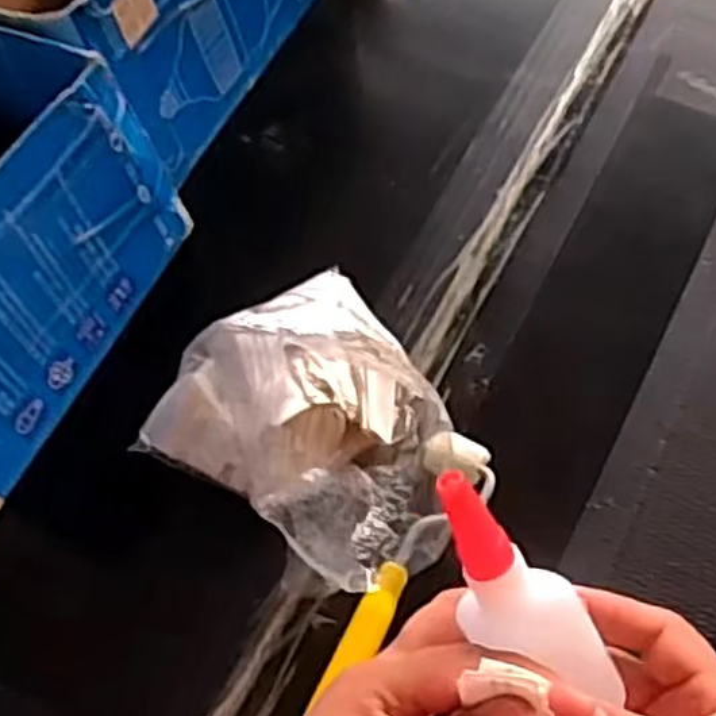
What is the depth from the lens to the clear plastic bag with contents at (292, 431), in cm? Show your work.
Opposite edges: (181, 359), (446, 544)
Physical size parallel to the image plane ≈ 18.4 cm
Size in the image = √((446 - 181)² + (544 - 359)²) = 323 px
Focal length ≈ 950 px
Distance from the camera = focal length × physical size / size in the image = 950 × 18.4 / 323 = 54.1 cm
